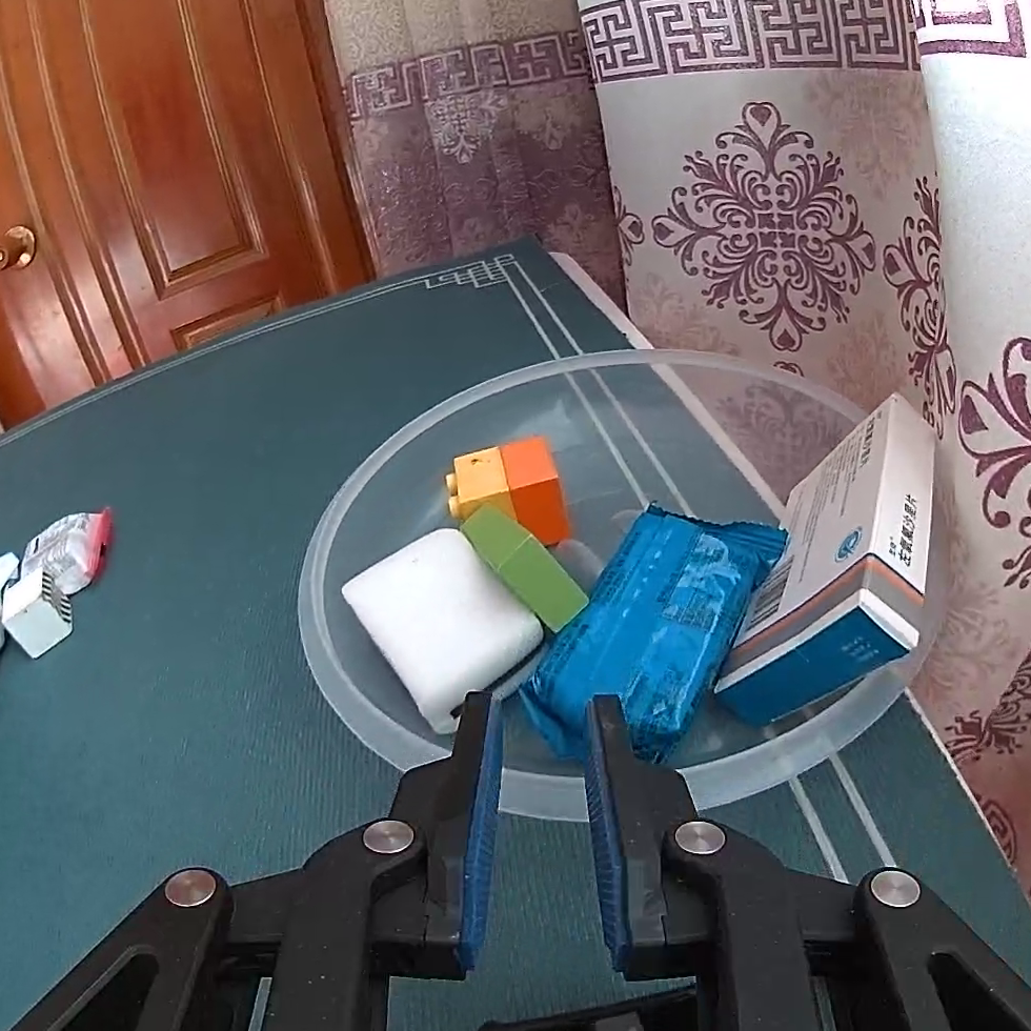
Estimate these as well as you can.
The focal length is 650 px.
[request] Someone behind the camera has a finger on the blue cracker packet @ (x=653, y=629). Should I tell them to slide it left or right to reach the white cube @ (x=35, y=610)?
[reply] left
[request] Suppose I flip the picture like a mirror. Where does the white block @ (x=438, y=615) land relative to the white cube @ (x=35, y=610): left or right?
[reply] left
